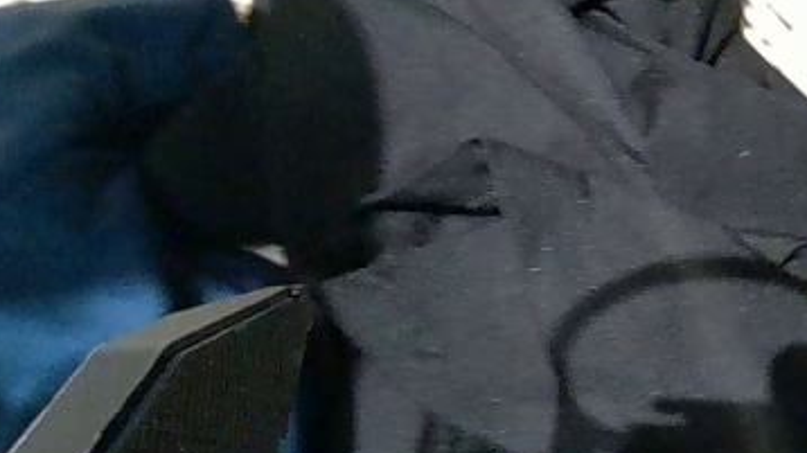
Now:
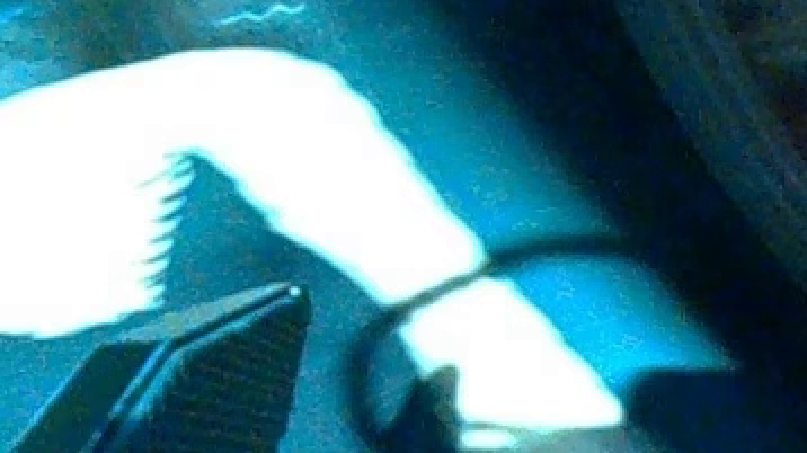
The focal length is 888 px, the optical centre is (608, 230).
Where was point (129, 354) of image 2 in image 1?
on the gripper
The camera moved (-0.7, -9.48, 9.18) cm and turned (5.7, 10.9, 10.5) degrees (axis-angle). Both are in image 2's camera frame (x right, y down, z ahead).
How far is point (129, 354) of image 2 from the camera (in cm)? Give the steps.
In image 1: it moves with the camera, so can't triangulate
Depth by eye ≈ 8.1 cm
